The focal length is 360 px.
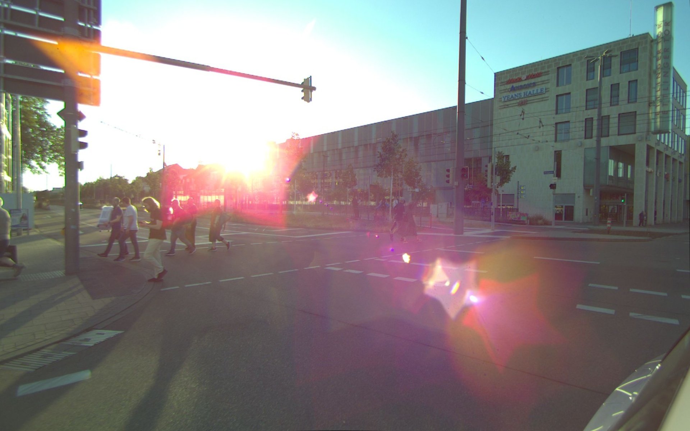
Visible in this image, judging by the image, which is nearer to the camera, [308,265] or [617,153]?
[308,265]

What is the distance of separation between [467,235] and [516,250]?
4.97 metres

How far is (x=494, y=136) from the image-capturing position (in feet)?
174

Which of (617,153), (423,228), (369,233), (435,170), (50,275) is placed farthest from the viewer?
(435,170)

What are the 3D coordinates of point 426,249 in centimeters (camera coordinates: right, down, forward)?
(282, 120, 1175)

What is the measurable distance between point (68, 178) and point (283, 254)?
5.58 m

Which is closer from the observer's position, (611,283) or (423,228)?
(611,283)

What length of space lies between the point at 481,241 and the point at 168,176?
1861 inches

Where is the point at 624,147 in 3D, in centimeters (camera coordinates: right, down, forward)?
(3612, -788, 4533)

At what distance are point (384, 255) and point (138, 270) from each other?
6.42 meters

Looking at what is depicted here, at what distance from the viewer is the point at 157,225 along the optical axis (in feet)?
23.5

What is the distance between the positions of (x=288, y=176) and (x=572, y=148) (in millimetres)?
36924

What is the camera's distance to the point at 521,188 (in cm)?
4589

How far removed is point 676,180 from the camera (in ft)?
163

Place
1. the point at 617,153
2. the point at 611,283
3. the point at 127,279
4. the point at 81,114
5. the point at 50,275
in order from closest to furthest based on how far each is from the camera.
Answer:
the point at 611,283
the point at 127,279
the point at 50,275
the point at 81,114
the point at 617,153

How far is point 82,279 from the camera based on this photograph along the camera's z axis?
742cm

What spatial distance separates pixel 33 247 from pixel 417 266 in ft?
43.2

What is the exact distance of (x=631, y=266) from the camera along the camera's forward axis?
8.48m

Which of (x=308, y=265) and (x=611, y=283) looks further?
(x=308, y=265)

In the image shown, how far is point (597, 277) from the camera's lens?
24.1ft

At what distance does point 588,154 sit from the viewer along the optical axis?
44242 millimetres

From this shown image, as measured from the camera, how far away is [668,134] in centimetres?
4649

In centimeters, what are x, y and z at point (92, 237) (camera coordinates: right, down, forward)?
(-1164, 119, 1678)
